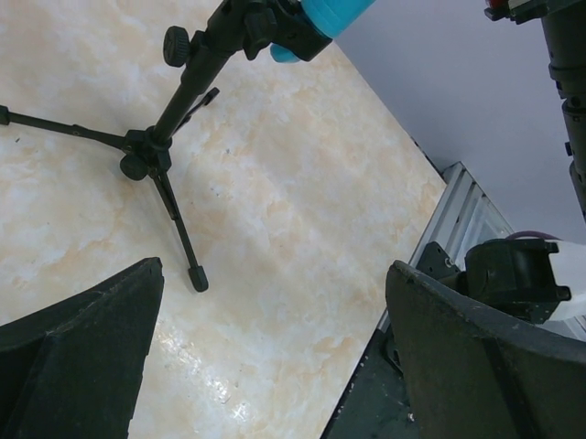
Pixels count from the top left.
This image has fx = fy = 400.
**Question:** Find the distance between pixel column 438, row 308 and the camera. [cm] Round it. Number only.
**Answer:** 10

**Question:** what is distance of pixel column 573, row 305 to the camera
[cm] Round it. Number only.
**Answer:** 36

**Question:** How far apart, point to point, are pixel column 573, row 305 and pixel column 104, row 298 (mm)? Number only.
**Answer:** 404

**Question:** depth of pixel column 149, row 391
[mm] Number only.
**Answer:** 282

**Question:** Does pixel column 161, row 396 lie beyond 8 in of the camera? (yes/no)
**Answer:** yes

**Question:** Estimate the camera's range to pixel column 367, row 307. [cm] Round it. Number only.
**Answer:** 45

